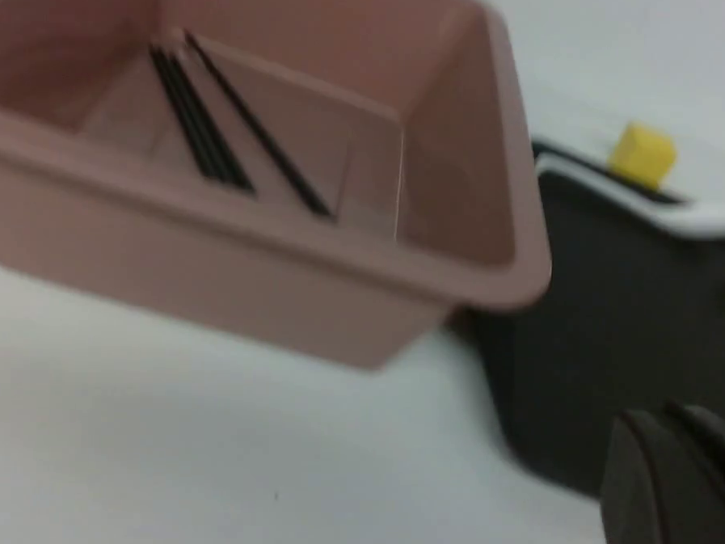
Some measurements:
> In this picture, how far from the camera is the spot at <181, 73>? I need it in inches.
17.6 in
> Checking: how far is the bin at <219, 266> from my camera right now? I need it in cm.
26.3 cm
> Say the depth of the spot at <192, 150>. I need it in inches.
15.4 in
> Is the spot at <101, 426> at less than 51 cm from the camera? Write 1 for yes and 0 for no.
1
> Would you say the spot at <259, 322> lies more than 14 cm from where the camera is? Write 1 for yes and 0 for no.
1
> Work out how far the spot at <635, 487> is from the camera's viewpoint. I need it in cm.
9.9 cm
